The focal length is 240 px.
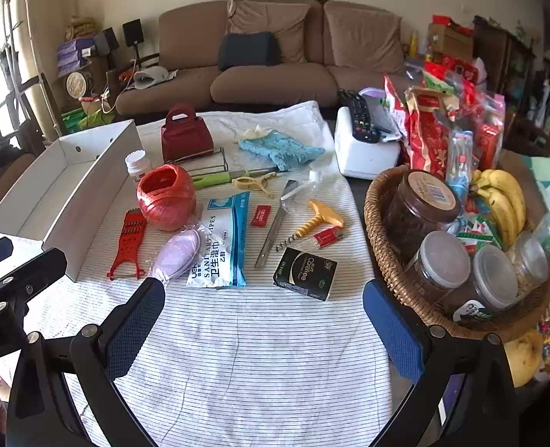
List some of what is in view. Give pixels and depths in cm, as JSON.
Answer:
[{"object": "black packet", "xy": [305, 273], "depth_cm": 29.3}]

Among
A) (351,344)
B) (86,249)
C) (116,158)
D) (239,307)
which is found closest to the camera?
(351,344)

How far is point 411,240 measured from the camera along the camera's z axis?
0.967 ft

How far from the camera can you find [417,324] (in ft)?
0.235

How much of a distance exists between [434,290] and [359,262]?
125 mm

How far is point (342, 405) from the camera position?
20.2 cm

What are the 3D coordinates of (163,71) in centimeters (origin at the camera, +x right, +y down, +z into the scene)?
(-65.1, -89.6, 108.1)

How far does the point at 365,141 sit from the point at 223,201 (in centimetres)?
26.4

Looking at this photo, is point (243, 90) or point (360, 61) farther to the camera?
point (360, 61)

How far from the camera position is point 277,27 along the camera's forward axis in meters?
1.117

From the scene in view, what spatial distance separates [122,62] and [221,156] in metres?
1.873

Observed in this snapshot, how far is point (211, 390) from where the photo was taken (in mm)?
216

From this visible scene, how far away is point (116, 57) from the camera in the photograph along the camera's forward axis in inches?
51.59

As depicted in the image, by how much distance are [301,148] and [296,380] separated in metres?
0.446

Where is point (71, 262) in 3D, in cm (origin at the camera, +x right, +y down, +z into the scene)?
(-33.7, 7.1, 28.5)

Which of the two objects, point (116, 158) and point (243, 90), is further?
point (243, 90)

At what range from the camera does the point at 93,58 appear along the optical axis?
44.25 inches

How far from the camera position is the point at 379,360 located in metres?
0.236
